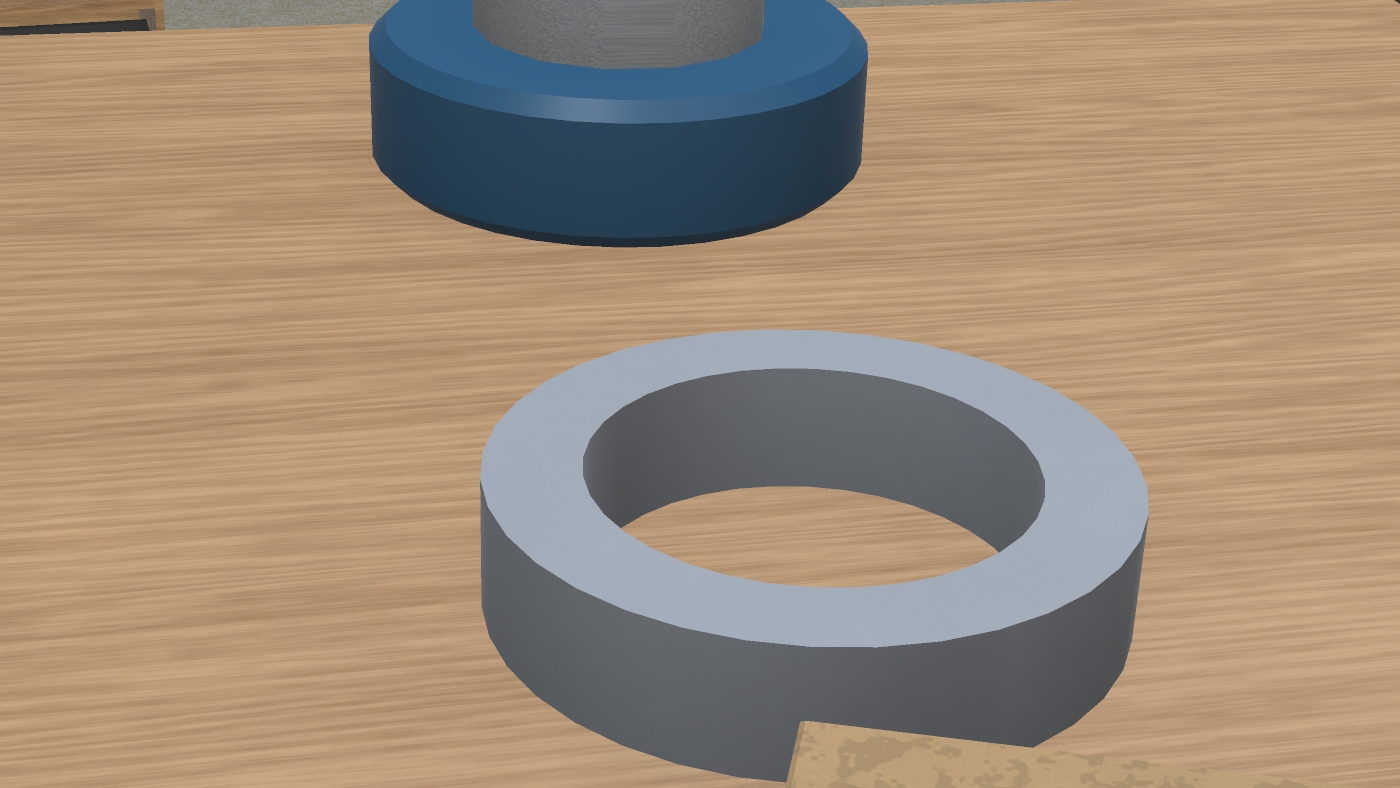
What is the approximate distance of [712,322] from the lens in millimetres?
495

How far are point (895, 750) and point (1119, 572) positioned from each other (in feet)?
0.235

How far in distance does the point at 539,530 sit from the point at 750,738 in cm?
4.8

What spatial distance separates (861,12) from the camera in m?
0.697

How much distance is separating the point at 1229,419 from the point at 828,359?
0.090 meters

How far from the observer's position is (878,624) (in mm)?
343

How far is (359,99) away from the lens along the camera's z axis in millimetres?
614

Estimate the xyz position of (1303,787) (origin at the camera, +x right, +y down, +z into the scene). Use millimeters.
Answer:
(77, 50, 299)

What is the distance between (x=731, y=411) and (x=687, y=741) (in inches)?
3.45

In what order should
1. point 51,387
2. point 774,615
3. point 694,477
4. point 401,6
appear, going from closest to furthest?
point 774,615 → point 694,477 → point 51,387 → point 401,6

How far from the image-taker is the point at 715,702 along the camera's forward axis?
0.344 meters

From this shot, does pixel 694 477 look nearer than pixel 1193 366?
Yes

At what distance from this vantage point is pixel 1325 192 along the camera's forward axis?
0.575 metres

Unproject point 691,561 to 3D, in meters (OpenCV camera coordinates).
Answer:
(-0.001, 0.029, 0.405)

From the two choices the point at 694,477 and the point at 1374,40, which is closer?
the point at 694,477

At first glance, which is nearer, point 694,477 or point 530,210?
point 694,477

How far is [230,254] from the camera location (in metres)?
0.519

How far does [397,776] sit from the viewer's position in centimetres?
34.6

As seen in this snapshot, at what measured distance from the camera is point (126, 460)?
16.99 inches

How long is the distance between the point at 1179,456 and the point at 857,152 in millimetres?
146

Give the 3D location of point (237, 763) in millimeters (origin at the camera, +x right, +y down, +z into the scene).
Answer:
(-69, 55, 348)

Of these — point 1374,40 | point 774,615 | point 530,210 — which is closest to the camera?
point 774,615

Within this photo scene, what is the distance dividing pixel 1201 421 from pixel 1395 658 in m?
0.086
